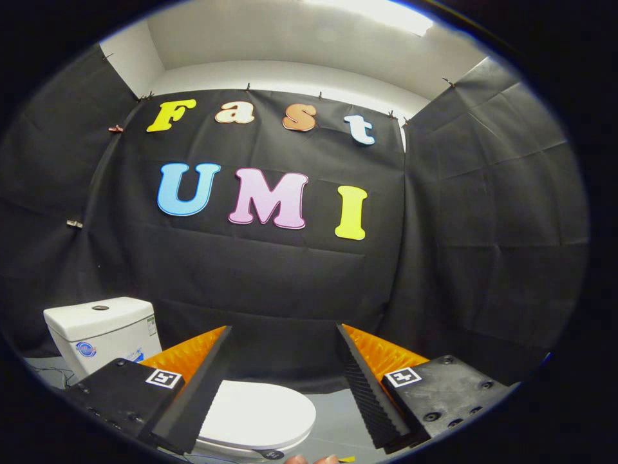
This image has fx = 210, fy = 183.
Check whether the distance from the camera to pixel (x=426, y=185) is below 1400 millimetres. yes
What is the Euclidean distance between pixel (x=246, y=195) and pixel (x=426, y=185) in mm? 958
Pixel (x=279, y=319) from pixel (x=278, y=198), distance in mm? 667
Quick one: depth of pixel (x=297, y=331) in mm? 918
